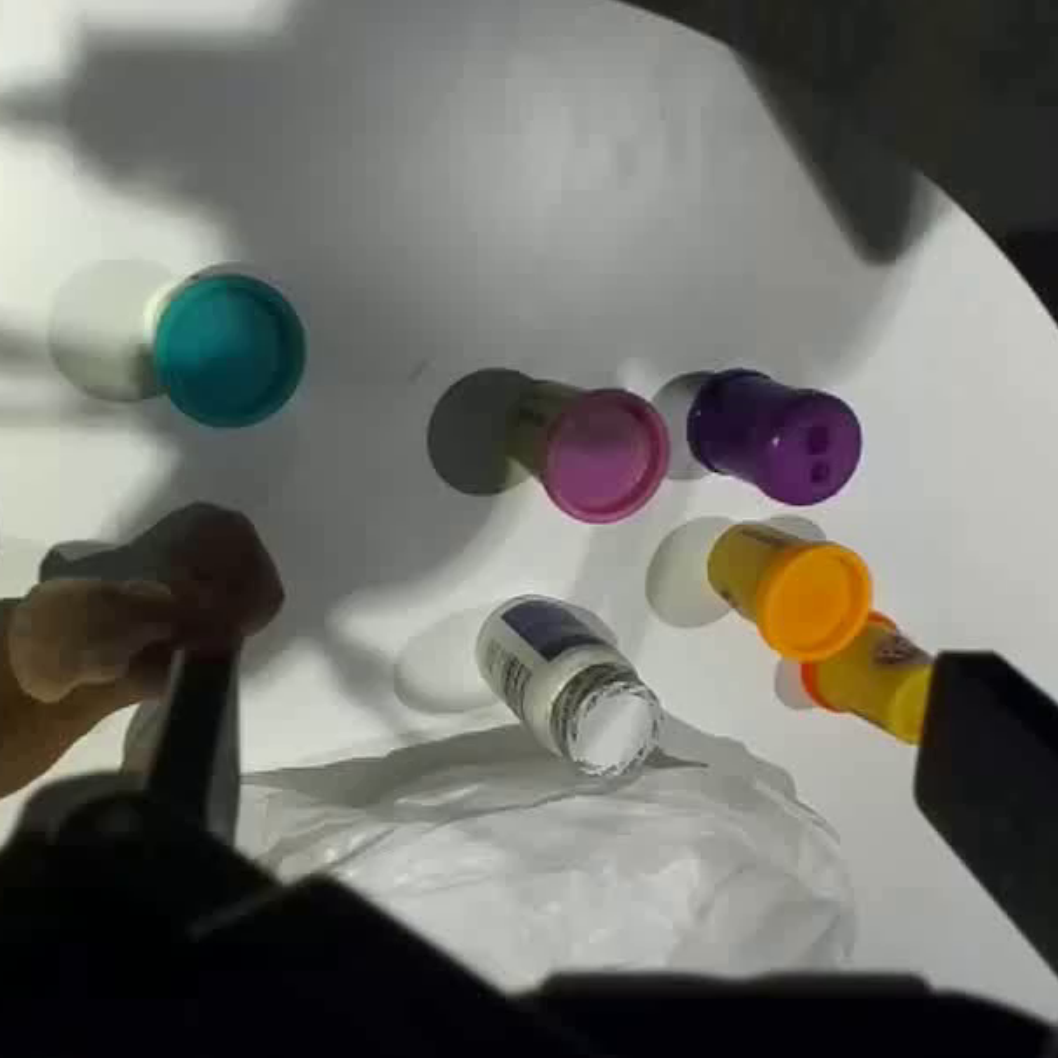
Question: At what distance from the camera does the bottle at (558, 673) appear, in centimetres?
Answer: ~49.0 centimetres.

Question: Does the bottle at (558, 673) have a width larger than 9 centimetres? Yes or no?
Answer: No.

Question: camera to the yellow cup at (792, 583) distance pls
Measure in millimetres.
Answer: ~518 millimetres.

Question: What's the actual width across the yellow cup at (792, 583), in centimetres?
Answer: ~4.5 centimetres.

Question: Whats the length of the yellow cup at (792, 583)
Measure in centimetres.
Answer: ~6.6 centimetres.

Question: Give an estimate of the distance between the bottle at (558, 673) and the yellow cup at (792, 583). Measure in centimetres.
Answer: ~10.9 centimetres.

